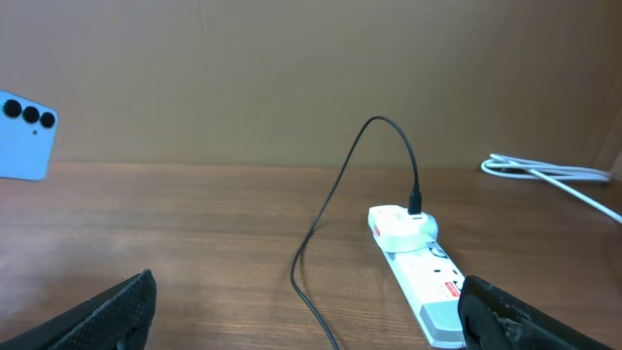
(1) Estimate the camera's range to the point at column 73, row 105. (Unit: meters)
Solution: 0.623 m
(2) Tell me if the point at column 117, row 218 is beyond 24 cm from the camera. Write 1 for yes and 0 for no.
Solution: 1
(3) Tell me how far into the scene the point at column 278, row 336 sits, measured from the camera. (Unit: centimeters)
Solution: 29.2 cm
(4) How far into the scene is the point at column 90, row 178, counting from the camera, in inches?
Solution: 23.6 in
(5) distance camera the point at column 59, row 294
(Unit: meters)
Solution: 0.338 m
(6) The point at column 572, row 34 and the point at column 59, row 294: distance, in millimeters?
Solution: 814 mm
